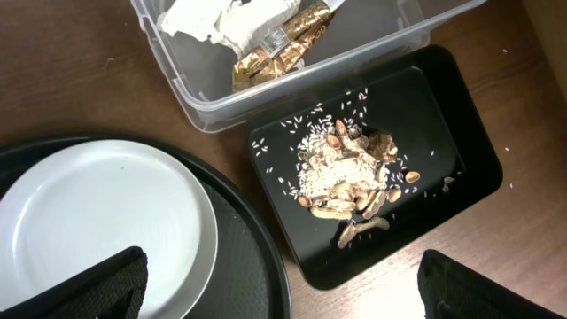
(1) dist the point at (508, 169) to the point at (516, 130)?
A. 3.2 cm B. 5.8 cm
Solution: B.
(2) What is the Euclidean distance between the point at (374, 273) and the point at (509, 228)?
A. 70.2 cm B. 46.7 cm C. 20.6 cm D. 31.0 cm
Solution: C.
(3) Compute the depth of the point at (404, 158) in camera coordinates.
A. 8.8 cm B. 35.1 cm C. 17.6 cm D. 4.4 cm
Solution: B.
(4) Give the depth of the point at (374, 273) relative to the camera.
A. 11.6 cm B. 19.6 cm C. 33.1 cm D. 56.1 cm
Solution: C.
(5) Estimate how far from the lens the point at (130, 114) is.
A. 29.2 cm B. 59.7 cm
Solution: A.
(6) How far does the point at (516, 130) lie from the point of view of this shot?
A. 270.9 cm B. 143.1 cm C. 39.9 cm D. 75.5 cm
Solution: C.
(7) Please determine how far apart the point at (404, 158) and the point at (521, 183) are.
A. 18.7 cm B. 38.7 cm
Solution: A.
